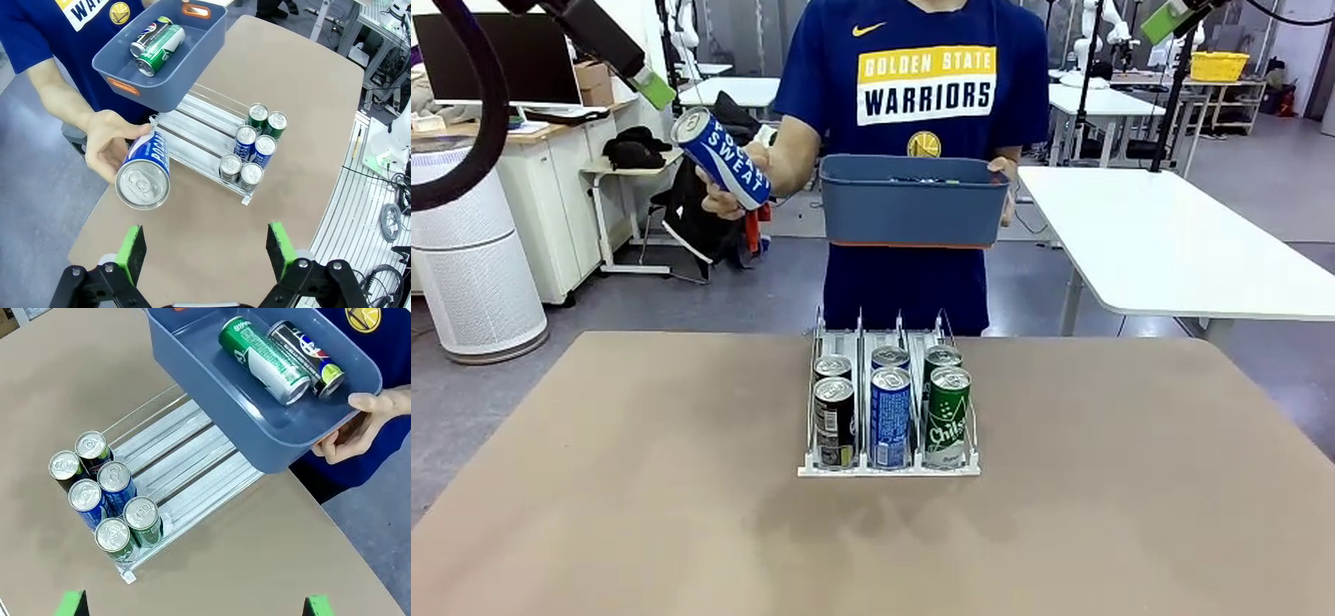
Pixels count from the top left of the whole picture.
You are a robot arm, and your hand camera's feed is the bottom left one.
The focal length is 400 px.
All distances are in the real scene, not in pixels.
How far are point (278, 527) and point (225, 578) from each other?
0.445 feet

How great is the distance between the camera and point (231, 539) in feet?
2.30

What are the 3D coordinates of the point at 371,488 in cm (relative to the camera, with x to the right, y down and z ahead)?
(77.7, 11.6, 174.0)

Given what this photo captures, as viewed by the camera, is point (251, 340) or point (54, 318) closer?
point (251, 340)

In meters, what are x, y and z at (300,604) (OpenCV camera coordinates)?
(0.170, 0.250, 0.658)

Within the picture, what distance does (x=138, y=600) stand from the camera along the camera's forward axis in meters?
0.65

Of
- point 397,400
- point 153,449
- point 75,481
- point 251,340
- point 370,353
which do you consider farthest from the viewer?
point 153,449

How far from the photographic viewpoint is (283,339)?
1.684 feet

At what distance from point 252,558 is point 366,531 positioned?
1.17m

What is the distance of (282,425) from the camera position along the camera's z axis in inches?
20.35

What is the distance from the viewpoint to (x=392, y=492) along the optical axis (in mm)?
1737

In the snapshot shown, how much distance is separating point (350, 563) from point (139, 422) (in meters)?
0.50

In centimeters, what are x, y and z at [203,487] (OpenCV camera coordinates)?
(-0.4, 4.8, 73.4)

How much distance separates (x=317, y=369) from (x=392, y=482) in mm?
1477

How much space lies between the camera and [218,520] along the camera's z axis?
0.71 metres

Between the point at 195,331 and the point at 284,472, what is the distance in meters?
0.33

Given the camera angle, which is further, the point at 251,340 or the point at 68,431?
the point at 68,431

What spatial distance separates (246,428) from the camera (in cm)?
45.9

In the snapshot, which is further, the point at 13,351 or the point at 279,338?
the point at 13,351

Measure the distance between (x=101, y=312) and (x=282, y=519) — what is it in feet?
2.16

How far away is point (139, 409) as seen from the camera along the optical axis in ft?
2.64

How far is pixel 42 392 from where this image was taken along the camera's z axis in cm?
82.1

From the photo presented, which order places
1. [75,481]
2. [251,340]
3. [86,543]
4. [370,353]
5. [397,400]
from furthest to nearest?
[86,543] → [75,481] → [370,353] → [251,340] → [397,400]
